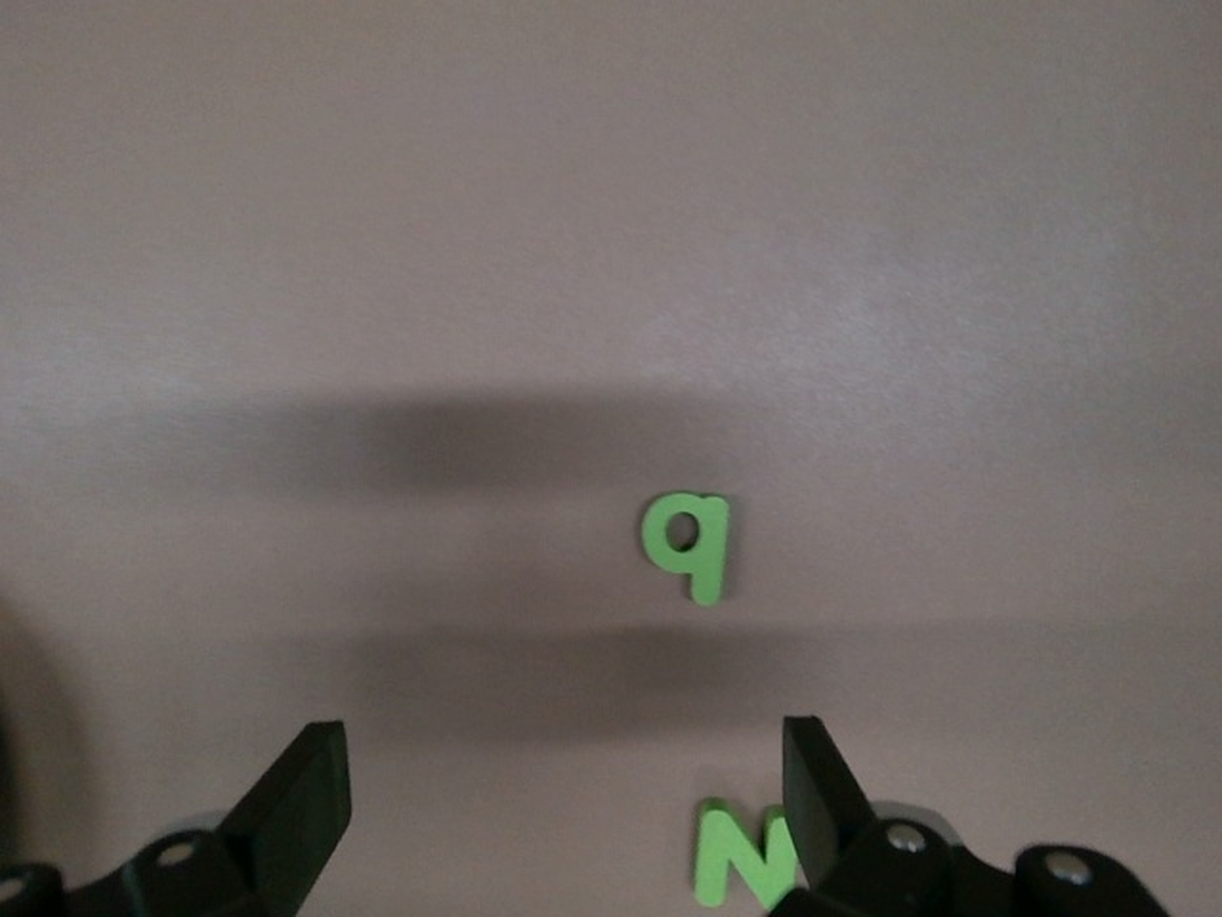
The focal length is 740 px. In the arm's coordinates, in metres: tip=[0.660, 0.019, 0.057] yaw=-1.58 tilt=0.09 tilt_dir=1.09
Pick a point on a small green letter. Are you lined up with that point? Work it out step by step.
Small green letter: at (688, 545)
Going straight down, the gripper lands at: (594, 642)
Error right in the picture ≈ 0.029 m
Error up in the picture ≈ 0.029 m
Picture right, in the arm's axes = (cos(yaw), sin(yaw)) = (cos(-1.58), sin(-1.58)) = (-0.009, -1.000)
Picture up, in the arm's axes = (-sin(yaw), cos(yaw)) = (1.000, -0.009)
Move = error right · picture right + error up · picture up = 0.029 · (-0.009, -1.000) + 0.029 · (1.000, -0.009) = (0.029, -0.029) m
New position = tip + move = (0.660, 0.019) + (0.029, -0.029) = (0.689, -0.010) m
Distance to move = √(0.029² + (-0.029)²) = 0.041 m
Lined up (within 0.02 m)? 0.041 ≥ 0.02, so no
